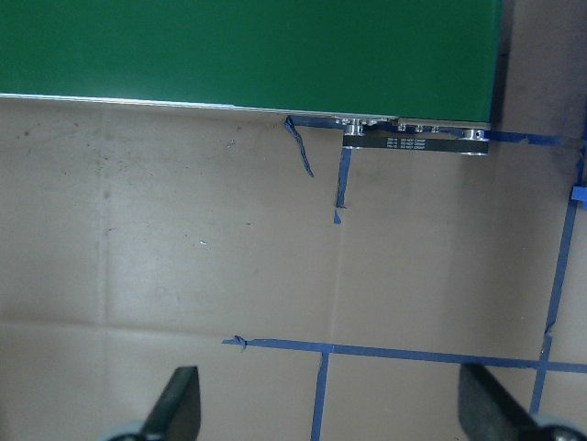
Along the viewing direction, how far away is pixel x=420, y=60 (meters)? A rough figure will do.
0.35 m
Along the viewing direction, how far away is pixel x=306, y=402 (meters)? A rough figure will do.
0.48 m
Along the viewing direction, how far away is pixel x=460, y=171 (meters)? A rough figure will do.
0.44 m
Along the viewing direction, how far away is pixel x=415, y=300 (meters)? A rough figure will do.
0.46 m
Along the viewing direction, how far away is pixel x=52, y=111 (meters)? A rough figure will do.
0.43 m
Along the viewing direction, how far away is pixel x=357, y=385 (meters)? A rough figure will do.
0.47 m
